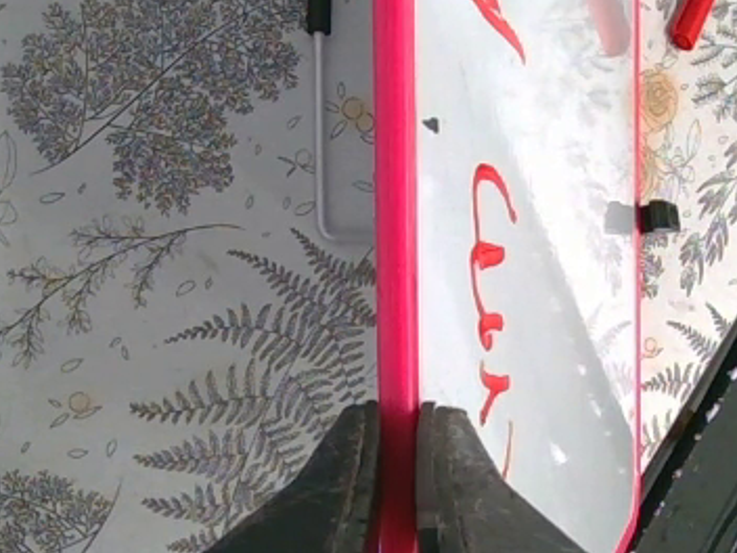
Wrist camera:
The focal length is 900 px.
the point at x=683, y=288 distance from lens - 18 in
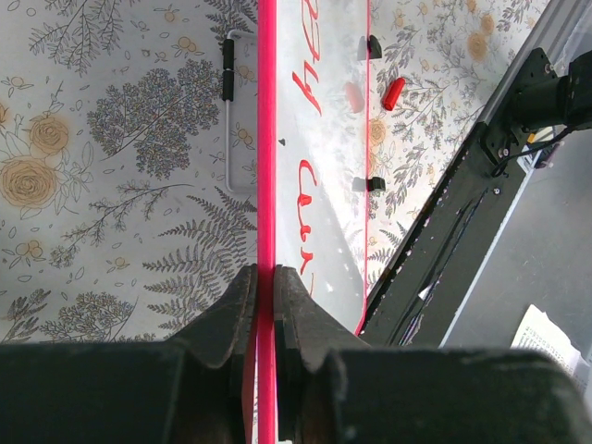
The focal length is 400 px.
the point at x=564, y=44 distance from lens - 26 in
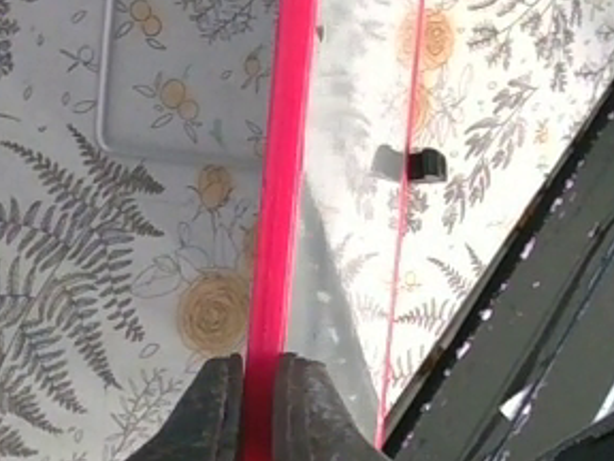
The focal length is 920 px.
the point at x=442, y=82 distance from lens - 19 in
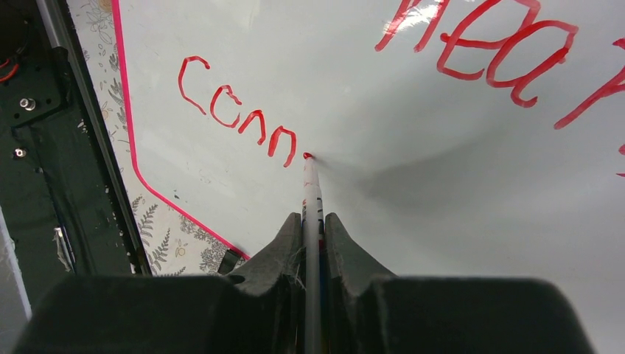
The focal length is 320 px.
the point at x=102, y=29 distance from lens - 14 in
